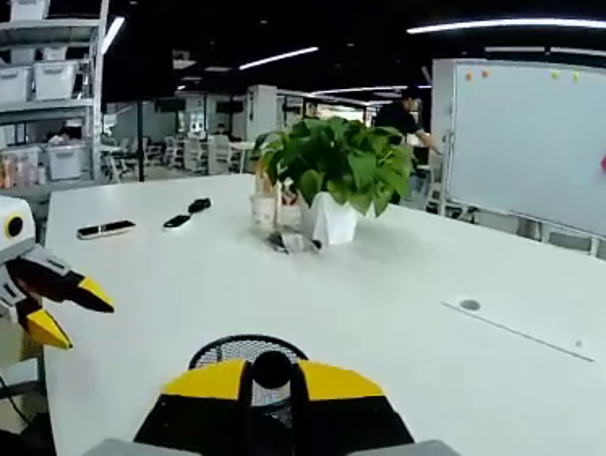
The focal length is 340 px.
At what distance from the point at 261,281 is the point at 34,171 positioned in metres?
2.08

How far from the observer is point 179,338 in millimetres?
412

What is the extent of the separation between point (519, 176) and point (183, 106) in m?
5.70

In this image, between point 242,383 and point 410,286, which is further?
point 410,286

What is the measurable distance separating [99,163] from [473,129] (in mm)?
2138

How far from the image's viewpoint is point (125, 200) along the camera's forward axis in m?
1.21

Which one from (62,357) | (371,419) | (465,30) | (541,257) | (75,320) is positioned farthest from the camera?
(465,30)

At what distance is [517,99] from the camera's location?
106.9 cm

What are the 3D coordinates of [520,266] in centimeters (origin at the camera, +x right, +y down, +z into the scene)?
(53.2, 10.0, 70.3)

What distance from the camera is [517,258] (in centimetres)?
75.9

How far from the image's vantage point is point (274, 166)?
856 millimetres

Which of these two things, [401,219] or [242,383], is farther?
[401,219]

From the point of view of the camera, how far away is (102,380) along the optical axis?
0.30 metres

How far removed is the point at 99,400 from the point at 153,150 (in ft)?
20.77

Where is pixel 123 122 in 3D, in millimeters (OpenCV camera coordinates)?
(-2964, -1757, 4946)

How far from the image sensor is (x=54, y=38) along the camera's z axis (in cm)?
176.0

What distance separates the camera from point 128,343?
0.38 m

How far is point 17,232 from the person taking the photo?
0.27m

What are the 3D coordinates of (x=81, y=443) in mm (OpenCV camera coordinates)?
(-189, 202, 214)

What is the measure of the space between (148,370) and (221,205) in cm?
89.3

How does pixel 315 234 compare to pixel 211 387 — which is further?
pixel 315 234

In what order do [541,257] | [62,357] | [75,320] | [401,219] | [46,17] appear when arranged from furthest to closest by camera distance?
[46,17]
[401,219]
[541,257]
[75,320]
[62,357]

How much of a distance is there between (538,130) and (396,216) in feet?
2.21
